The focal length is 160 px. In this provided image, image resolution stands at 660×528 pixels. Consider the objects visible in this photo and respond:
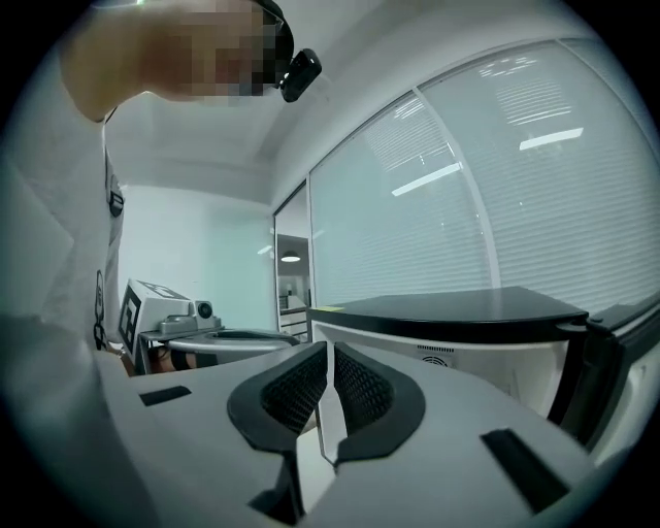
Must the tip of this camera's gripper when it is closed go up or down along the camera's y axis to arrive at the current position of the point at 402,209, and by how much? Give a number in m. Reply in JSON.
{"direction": "up", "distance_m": 0.317}

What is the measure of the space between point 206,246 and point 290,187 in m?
1.160

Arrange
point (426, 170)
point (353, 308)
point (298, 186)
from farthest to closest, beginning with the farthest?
point (298, 186) → point (426, 170) → point (353, 308)

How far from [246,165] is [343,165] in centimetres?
172.8

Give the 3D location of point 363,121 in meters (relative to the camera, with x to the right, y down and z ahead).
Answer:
(0.222, -0.973, 0.831)

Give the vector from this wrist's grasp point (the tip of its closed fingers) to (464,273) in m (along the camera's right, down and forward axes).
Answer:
(0.523, -0.013, 0.386)

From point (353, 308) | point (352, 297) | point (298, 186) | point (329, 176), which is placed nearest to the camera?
point (353, 308)

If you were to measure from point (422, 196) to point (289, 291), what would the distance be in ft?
4.947

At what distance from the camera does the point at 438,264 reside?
577 mm

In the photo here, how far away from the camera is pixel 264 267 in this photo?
1.815 m

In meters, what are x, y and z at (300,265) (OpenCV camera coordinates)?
(-0.301, 0.020, 1.527)

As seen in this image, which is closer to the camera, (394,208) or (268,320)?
(394,208)

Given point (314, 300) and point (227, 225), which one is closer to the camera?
point (314, 300)

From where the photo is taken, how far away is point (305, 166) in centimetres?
134.4

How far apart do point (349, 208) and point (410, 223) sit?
16.88 inches

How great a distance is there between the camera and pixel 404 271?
2.285 feet

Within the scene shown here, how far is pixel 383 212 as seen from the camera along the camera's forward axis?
78.6 cm

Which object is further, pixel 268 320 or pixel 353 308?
pixel 268 320

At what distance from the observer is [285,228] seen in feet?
5.737

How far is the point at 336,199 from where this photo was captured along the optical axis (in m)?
1.059

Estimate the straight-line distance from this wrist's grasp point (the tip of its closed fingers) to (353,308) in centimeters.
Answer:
19.6

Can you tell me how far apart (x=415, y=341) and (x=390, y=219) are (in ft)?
2.336

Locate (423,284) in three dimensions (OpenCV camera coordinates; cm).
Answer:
(40.8, 9.1, 62.7)

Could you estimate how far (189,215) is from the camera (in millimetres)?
1416

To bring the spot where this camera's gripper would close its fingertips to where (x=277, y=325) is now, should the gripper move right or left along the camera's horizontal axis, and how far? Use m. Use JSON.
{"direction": "left", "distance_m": 0.624}

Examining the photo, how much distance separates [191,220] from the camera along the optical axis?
4.666 feet

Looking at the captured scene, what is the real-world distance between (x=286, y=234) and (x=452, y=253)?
1.592 meters
